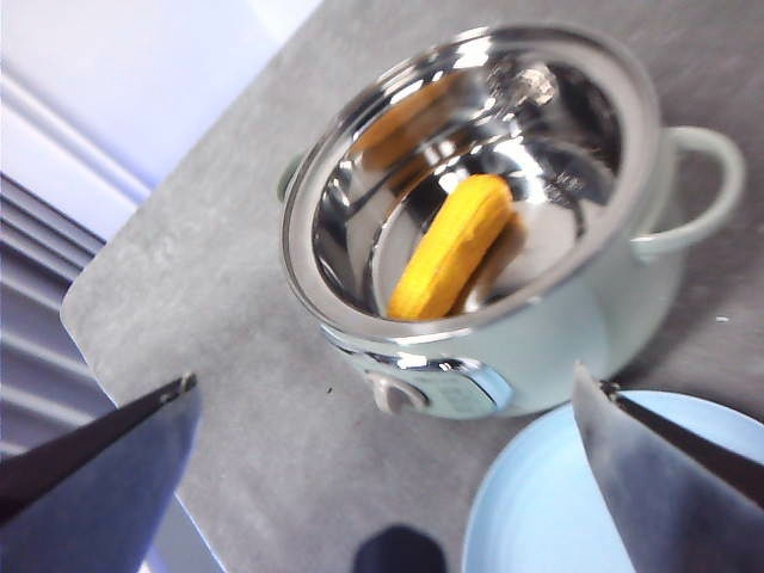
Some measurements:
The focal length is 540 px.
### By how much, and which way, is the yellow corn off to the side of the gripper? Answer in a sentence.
The TCP must translate sideways to align with the yellow corn, by 4.3 cm right.

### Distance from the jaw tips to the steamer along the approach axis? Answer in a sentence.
In the gripper's forward direction, the gap from the tips to the steamer measures 13.5 cm.

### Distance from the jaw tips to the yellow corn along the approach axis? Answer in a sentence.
Counting only the direction the gripper points, the yellow corn is ahead of the jaw tips by 22.9 cm.

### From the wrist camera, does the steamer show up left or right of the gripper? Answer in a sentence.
The steamer is positioned to the gripper's right.

